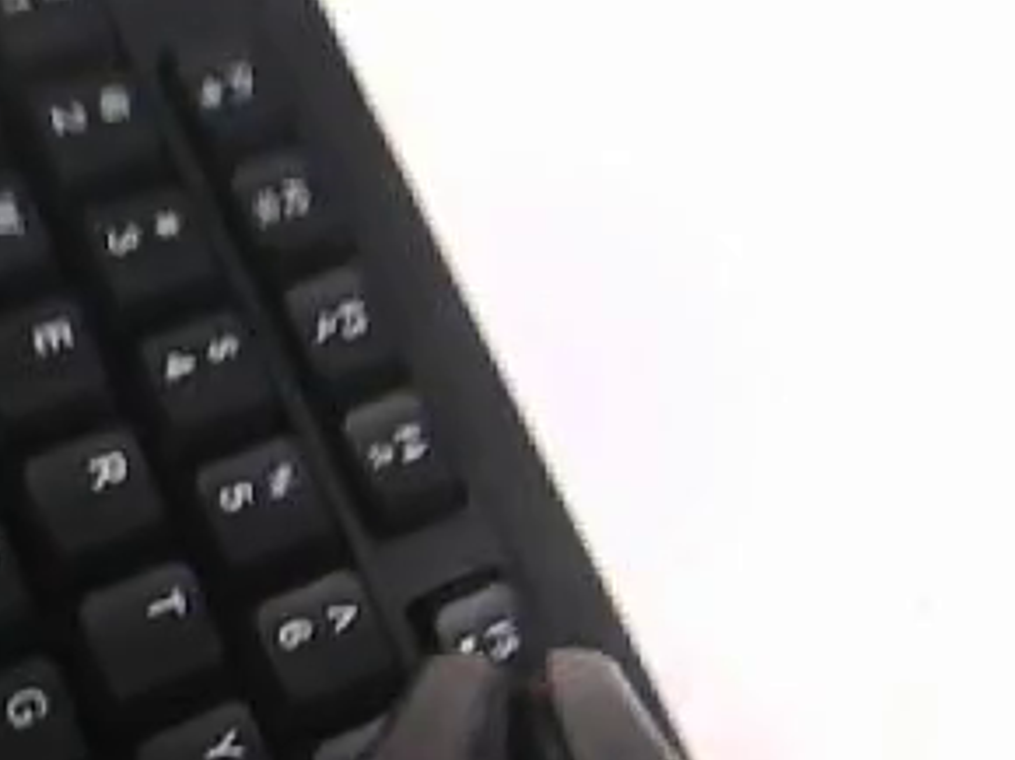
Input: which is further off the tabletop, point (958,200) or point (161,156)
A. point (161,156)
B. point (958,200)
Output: A. point (161,156)
